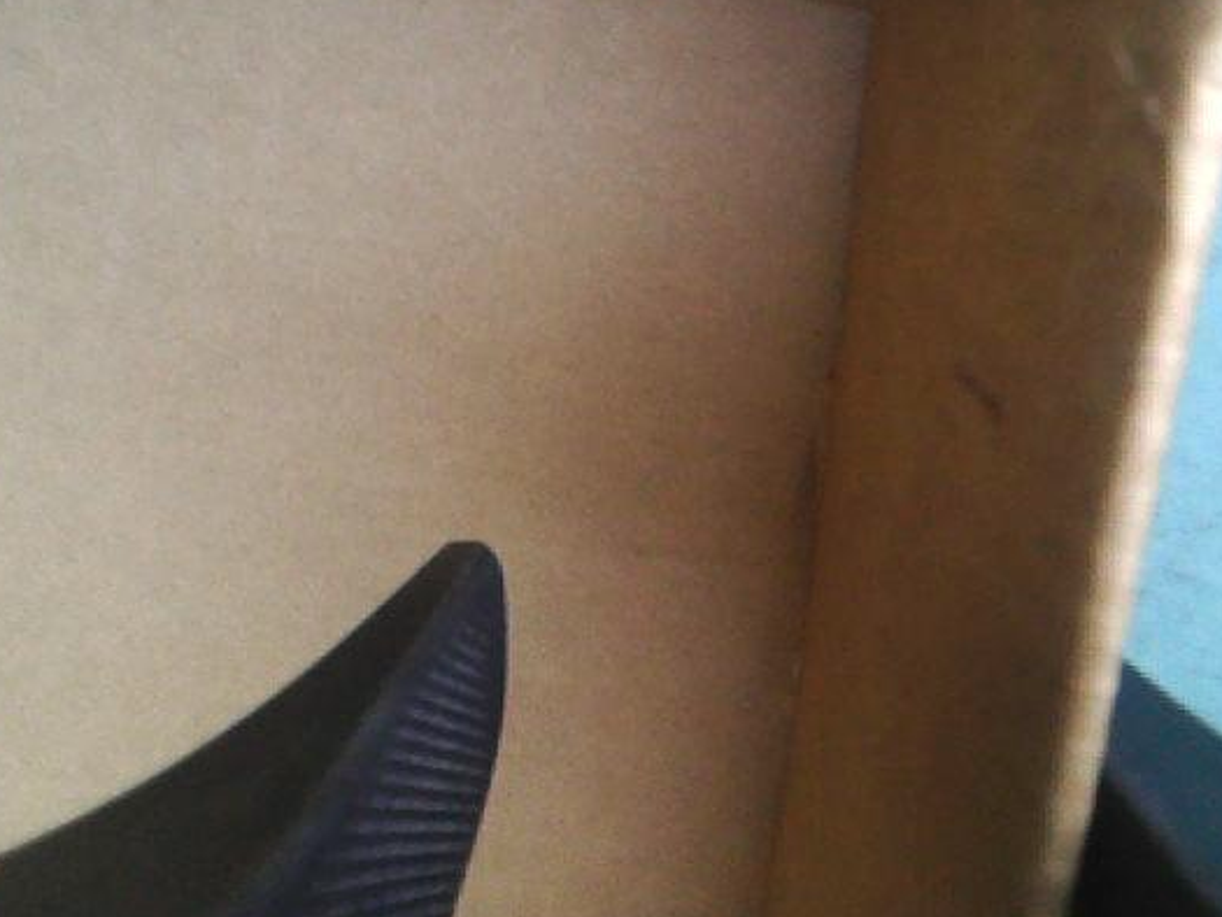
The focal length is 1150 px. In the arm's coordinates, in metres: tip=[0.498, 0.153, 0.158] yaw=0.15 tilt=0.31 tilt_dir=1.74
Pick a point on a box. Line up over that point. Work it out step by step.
Box: pixel (690, 215)
Where the gripper would land: (719, 499)
Gap right in the picture ≈ -0.006 m
Gap up in the picture ≈ 0.046 m
Picture right, in the arm's axes = (cos(yaw), sin(yaw)) = (cos(0.15), sin(0.15)) = (0.989, 0.149)
Picture up, in the arm's axes = (-sin(yaw), cos(yaw)) = (-0.149, 0.989)
Move = gap right * picture right + gap up * picture up = -0.006 * (0.989, 0.149) + 0.046 * (-0.149, 0.989) = (-0.013, 0.045) m
Goal = tip + move = (0.498, 0.153) + (-0.013, 0.045) = (0.485, 0.198) m
Distance to move = sqrt((-0.013)^2 + 0.045^2) = 0.047 m
Lined up before the move (within 0.02 m)? 0.047 >= 0.02, so no
